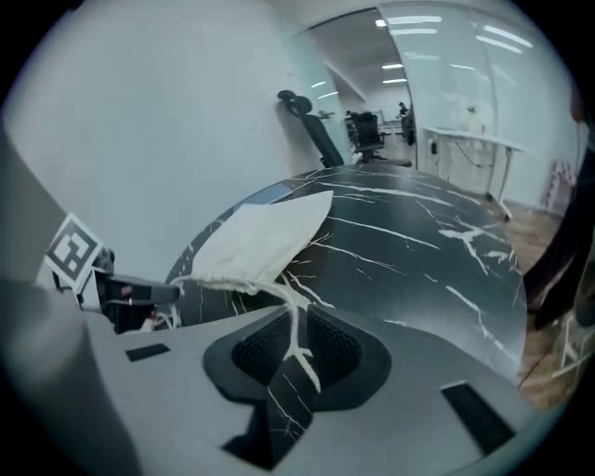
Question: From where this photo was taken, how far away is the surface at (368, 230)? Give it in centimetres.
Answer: 21.5

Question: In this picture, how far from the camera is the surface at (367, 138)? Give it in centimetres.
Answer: 254.2

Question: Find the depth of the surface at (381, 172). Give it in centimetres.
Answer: 37.6

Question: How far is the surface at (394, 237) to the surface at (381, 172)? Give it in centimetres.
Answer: 30.6

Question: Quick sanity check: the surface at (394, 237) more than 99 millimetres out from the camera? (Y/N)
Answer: Y.

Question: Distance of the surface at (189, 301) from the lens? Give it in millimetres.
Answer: 209

